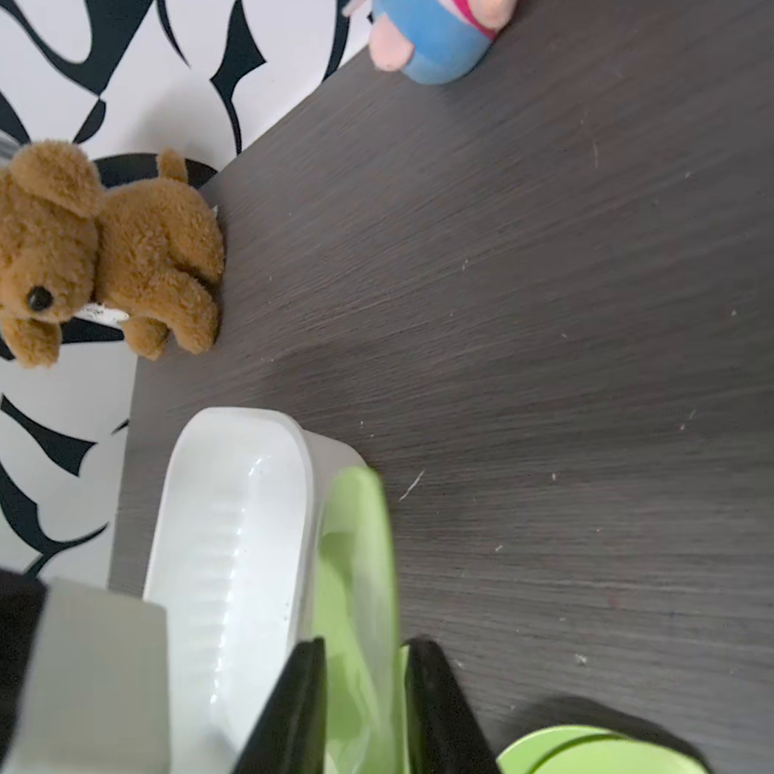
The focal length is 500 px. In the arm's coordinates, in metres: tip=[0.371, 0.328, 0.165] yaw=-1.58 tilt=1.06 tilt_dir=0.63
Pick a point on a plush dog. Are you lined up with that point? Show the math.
Plush dog: at (44, 243)
Going straight down, the gripper lands at: (378, 665)
Error right in the image: about -0.351 m
Error up in the image: about 0.233 m
Image right, in the arm's axes = (cos(yaw), sin(yaw)) = (cos(-1.58), sin(-1.58)) = (-0.009, -1.000)
Image up, in the arm's axes = (-sin(yaw), cos(yaw)) = (1.000, -0.009)
Move = error right * image right + error up * image up = -0.351 * (-0.009, -1.000) + 0.233 * (1.000, -0.009) = (0.236, 0.349) m
New position = tip + move = (0.371, 0.328) + (0.236, 0.349) = (0.607, 0.677) m
Distance to move = sqrt(0.236^2 + 0.349^2) = 0.421 m
Lined up (within 0.02 m)? 0.421 >= 0.02, so no
